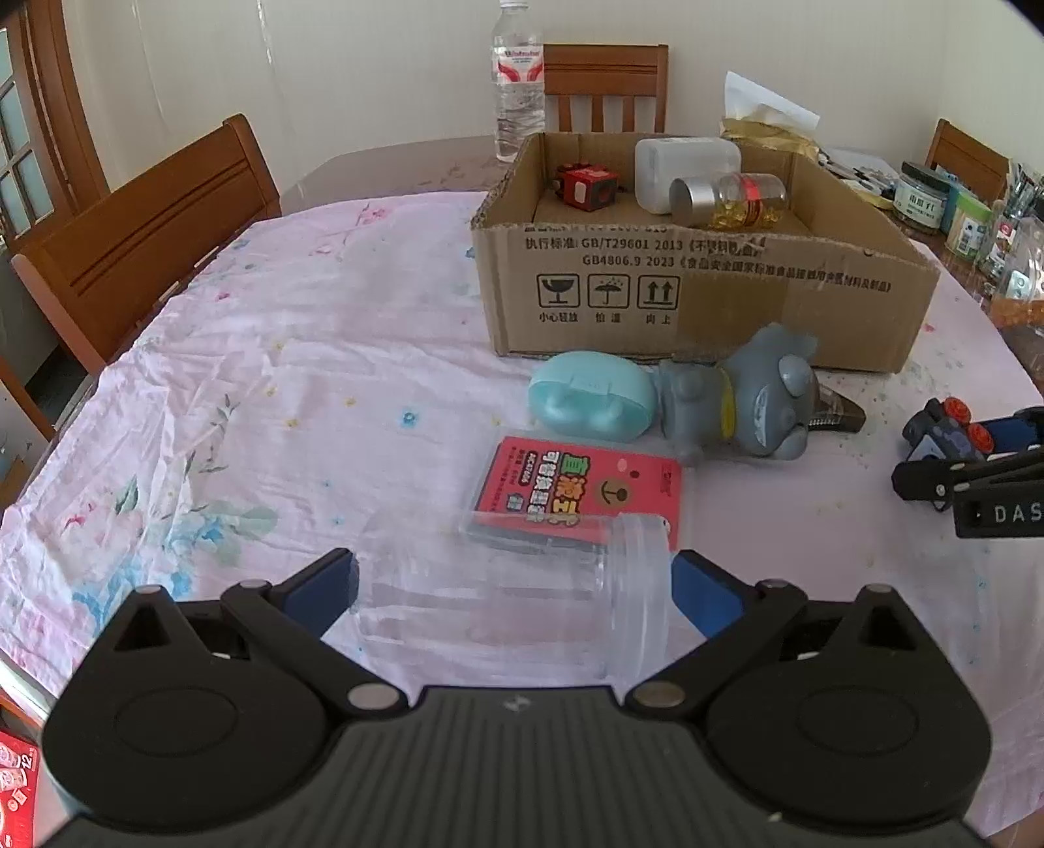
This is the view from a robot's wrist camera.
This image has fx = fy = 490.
> Would the grey figurine have to move leftward in the picture to reach its centre?
(a) yes (b) no
(a) yes
> If you stood behind the lens, would the red card pack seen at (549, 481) be on your right compared to the grey figurine?
(a) yes (b) no
(b) no
